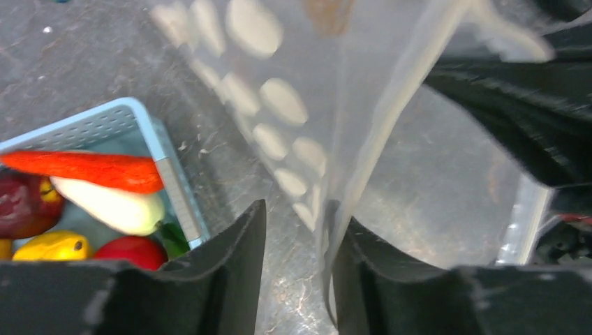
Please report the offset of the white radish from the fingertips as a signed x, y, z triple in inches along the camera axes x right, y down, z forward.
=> -6.7, 1.0, 6.0
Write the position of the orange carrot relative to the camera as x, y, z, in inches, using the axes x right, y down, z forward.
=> -6.5, 0.2, 11.2
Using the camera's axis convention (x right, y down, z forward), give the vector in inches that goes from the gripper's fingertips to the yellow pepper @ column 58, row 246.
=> -9.1, 2.2, 5.4
